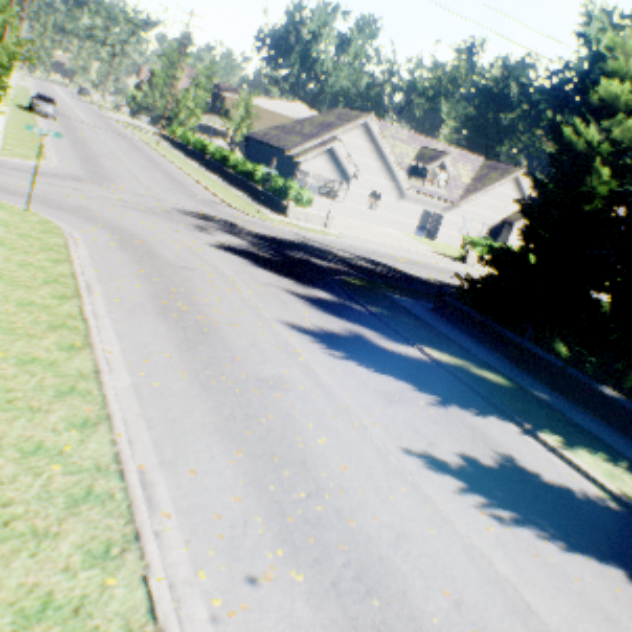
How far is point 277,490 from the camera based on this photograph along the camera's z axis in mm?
9244

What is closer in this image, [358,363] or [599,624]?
[599,624]

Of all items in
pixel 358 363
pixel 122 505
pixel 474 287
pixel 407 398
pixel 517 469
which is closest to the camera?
pixel 122 505

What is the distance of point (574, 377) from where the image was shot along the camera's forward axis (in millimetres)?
17860

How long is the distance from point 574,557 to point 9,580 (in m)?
7.42

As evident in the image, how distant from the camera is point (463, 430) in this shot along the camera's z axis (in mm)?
13522

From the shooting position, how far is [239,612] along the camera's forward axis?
22.5 ft

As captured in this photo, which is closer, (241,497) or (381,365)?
(241,497)

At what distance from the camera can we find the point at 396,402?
45.6ft

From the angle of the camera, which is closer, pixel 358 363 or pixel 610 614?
pixel 610 614

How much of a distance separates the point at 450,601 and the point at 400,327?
12552 millimetres

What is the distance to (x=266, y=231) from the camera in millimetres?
31127

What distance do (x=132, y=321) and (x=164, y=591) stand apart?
813 centimetres

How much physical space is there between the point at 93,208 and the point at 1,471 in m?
17.7

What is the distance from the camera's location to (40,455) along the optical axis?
8.31m

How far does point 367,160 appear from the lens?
49190mm

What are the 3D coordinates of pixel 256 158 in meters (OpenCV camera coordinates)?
(-4.57, -12.66, 52.91)

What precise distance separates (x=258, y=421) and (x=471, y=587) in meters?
4.31

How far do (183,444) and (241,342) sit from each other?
5.18 m

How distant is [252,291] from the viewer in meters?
19.3

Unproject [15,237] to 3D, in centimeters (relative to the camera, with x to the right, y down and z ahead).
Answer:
(-736, -200, 1711)

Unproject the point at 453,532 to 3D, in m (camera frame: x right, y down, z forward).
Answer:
(1.95, 3.00, 9.47)

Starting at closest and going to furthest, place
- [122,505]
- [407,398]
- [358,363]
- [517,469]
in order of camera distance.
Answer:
[122,505] < [517,469] < [407,398] < [358,363]
